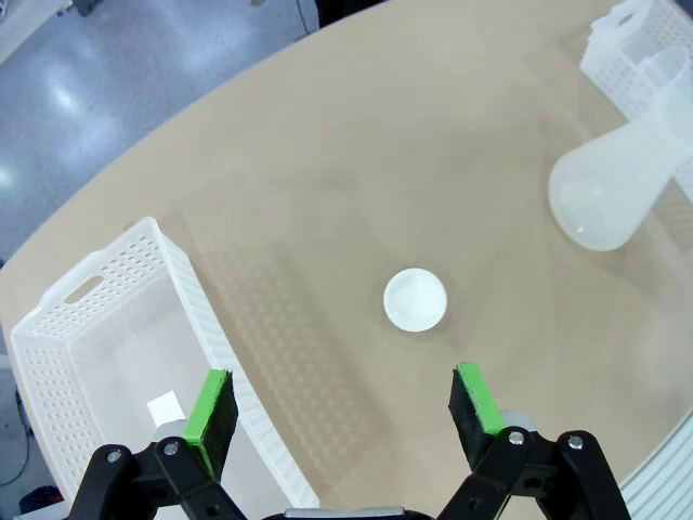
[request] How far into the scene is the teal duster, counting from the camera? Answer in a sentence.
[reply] This image doesn't seem to have a teal duster in it.
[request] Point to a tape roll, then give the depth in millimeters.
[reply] This image doesn't seem to have a tape roll in it.
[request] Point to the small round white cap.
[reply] (415, 298)
